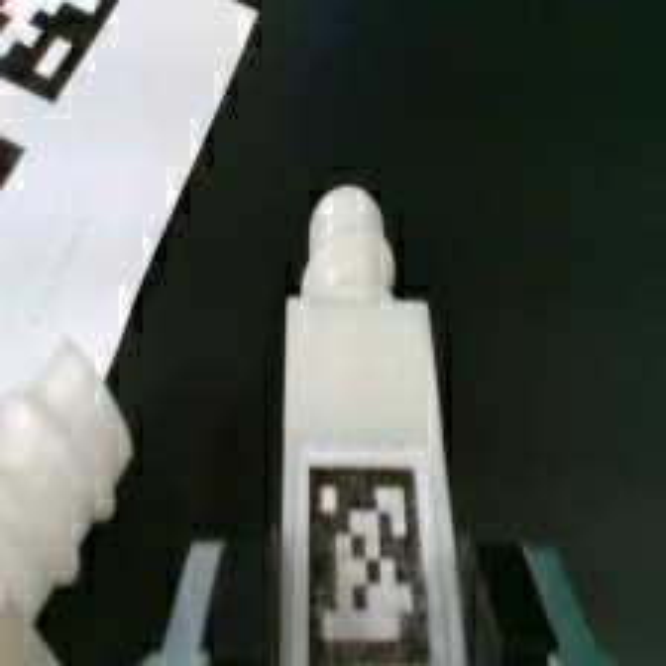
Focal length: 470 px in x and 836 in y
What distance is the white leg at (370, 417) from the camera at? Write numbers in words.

Three inches.

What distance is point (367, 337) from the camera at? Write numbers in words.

Four inches.

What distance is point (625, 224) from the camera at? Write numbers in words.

Six inches.

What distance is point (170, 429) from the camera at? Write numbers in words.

Five inches.

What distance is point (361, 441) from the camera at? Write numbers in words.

Three inches.

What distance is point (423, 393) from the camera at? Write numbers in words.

Three inches.

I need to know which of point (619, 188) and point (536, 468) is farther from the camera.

Point (619, 188).

